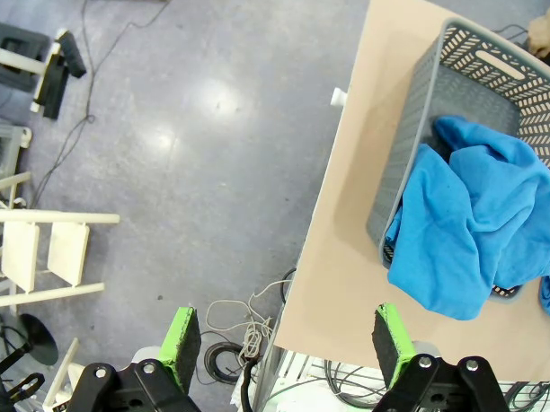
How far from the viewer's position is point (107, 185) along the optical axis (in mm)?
1379

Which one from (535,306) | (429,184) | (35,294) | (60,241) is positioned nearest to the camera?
(429,184)

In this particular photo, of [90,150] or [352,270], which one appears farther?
[90,150]

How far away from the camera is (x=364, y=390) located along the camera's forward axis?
622 mm

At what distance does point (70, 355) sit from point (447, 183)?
1.826 meters

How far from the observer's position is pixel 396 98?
427 mm

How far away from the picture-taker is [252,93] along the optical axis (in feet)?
4.206

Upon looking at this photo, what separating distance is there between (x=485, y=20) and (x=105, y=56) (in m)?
1.839

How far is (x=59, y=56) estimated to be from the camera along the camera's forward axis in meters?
1.288

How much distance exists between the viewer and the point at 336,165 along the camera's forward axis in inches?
17.53

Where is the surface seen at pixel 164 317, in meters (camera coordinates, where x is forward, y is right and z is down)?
(1.427, -0.522, 0.528)

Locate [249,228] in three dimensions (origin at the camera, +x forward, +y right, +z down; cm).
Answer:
(134.6, -10.6, 9.3)

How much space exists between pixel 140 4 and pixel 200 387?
1927 mm

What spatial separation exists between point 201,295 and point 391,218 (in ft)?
4.026

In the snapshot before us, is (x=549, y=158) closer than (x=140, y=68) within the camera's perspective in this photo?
Yes

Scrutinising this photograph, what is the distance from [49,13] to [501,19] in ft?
7.981

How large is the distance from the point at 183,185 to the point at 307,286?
100.1 centimetres

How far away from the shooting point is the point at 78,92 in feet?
4.409

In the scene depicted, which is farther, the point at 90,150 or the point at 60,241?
the point at 90,150

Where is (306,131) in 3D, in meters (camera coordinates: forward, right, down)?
(1.282, 0.128, -0.299)

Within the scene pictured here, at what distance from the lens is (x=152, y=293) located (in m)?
1.418

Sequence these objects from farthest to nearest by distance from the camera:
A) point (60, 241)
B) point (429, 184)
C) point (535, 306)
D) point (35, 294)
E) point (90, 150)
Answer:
1. point (90, 150)
2. point (60, 241)
3. point (35, 294)
4. point (535, 306)
5. point (429, 184)

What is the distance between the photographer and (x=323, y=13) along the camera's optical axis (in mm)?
1215
